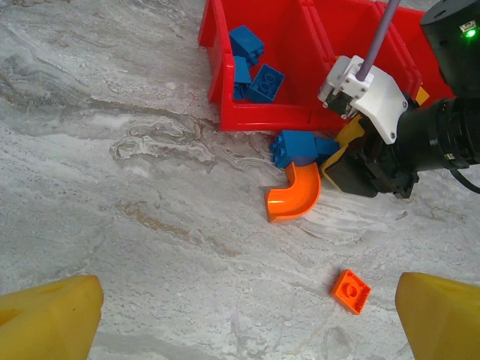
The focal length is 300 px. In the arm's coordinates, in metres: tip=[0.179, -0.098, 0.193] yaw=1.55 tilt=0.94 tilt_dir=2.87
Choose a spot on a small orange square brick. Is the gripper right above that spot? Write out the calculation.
Small orange square brick: pixel (350, 290)
Going straight down, the gripper lands at: (180, 311)
Gap right in the picture ≈ 0.169 m
Gap up in the picture ≈ 0.021 m
Picture right, in the arm's axes = (cos(yaw), sin(yaw)) = (cos(1.55), sin(1.55)) = (0.021, 1.000)
Picture up, in the arm's axes = (-sin(yaw), cos(yaw)) = (-1.000, 0.021)
Move = gap right × picture right + gap up × picture up = 0.169 × (0.021, 1.000) + 0.021 × (-1.000, 0.021) = (-0.017, 0.169) m
New position = tip + move = (0.179, -0.098) + (-0.017, 0.169) = (0.162, 0.071) m
Length of the move = √((-0.017)² + 0.169²) = 0.170 m
Lined up (within 0.02 m)? 0.170 ≥ 0.02, so no
